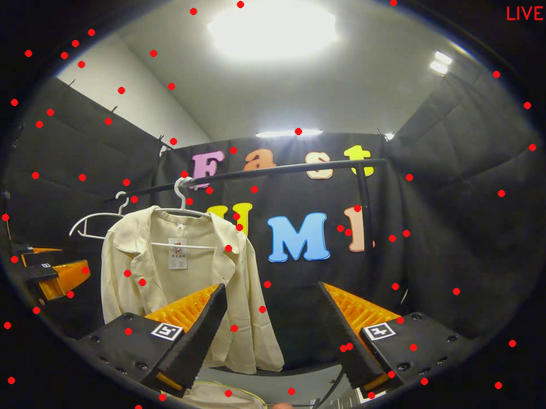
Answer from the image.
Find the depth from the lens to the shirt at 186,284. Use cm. 39
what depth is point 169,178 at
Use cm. 121
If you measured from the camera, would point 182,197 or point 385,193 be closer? point 182,197
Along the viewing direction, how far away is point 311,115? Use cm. 253
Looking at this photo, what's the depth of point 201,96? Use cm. 210
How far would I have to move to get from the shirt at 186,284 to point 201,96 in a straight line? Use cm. 279
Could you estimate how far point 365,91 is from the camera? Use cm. 183
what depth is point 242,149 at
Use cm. 127
